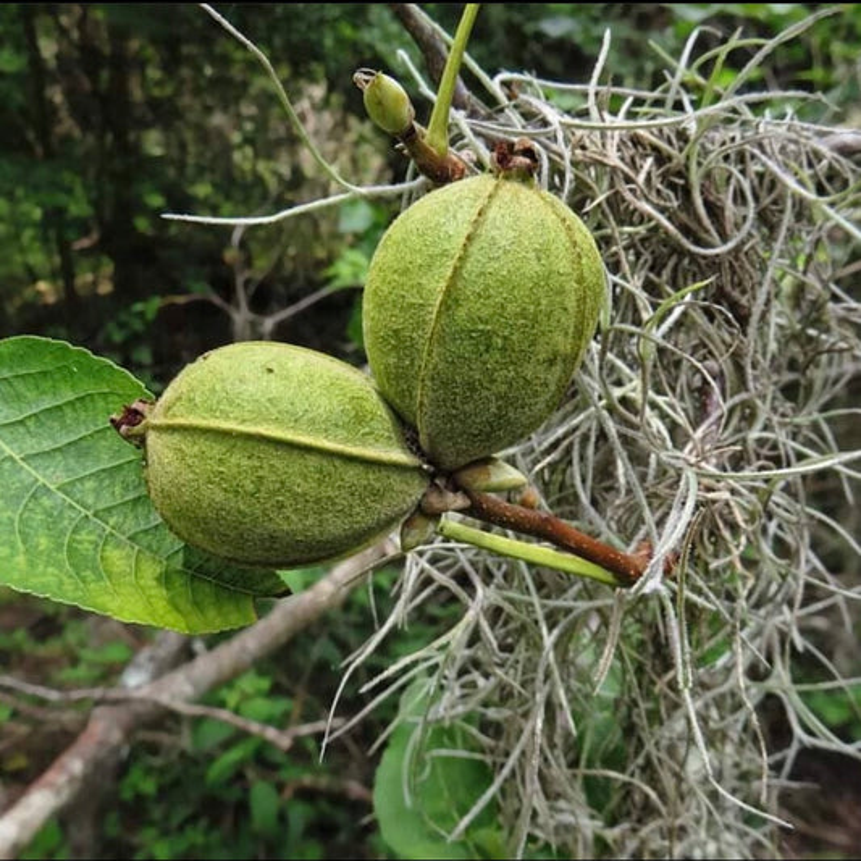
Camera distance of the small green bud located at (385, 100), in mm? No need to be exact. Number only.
170

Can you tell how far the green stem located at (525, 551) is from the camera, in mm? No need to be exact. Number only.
195

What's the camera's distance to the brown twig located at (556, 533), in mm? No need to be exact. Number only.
194

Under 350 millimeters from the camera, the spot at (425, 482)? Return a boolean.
true

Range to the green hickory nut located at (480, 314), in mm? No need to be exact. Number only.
168

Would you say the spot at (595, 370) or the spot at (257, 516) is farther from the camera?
spot at (595, 370)

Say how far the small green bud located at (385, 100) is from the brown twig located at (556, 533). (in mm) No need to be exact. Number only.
59

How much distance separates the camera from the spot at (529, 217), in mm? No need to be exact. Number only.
169

